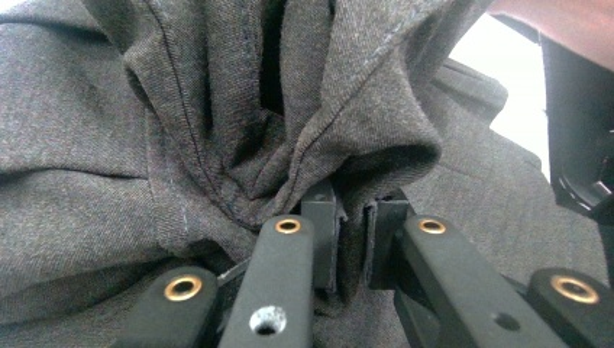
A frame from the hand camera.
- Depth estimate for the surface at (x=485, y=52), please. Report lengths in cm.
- 31.7 cm
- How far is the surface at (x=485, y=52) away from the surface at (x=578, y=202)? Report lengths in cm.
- 57.4 cm
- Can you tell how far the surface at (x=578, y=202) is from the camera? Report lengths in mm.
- 675 mm
